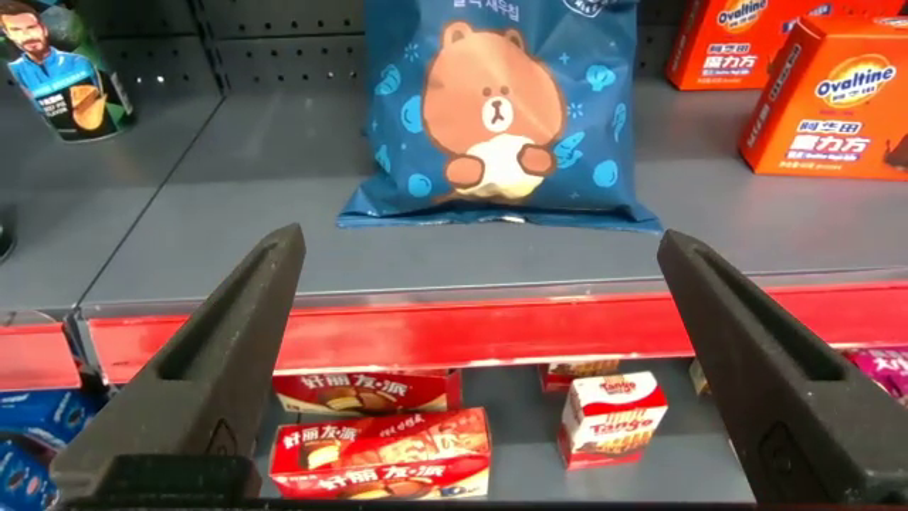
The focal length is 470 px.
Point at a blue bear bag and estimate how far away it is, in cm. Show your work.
Location: (500, 127)
Opposite edges: (369, 114), (632, 114)
Size in pixels = 632 − 369 = 263 px
Physical size ≈ 15.5 cm
Depth = focal length × physical size / size in pixels = 470 × 15.5 / 263 = 27.7 cm
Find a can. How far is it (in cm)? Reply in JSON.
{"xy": [67, 80], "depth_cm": 36.5}
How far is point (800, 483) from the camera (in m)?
0.073
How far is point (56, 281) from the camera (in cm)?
27.7
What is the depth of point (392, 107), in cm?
26.8
